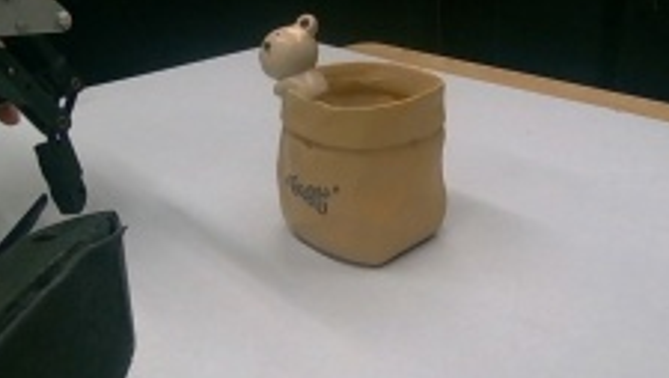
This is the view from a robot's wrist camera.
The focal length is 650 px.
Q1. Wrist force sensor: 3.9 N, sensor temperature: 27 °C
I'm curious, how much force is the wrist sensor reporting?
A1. The wrist sensor is reporting a force of 3.9 N.

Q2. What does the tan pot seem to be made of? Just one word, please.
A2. Ceramic

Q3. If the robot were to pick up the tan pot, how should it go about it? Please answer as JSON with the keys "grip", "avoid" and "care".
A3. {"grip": "hold the body gently and evenly from both sides", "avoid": "pulling on the little figure on the rim", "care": "lift slowly and set it down softly, since it could chip or break"}

Q4. For this image, determine the depth of the tan sack-shaped pot near (x=361, y=171). Answer in centimeters. Reply in plain English.
A4. The distance between the lens and the tan sack-shaped pot near (x=361, y=171) is 28.0 cm.

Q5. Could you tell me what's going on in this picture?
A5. A tan pot shaped like a rolled-top sack stands on a white surface, with a small pale animal figure perched on its rim. Dark gripper parts reach in from the left, and the background is mostly dark.

